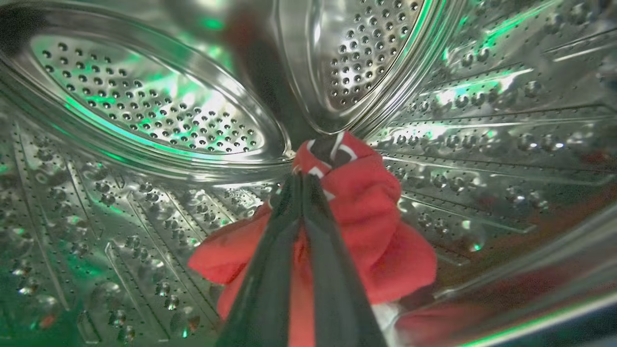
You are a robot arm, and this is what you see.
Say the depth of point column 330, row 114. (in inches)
14.4 in or so.
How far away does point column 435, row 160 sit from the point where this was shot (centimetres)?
About 28.3 cm.
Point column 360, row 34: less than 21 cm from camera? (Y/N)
N
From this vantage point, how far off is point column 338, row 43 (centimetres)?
It's roughly 31.0 cm from the lens.
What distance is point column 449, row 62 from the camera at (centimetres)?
It's about 29.6 cm away.
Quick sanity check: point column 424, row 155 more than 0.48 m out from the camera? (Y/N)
N
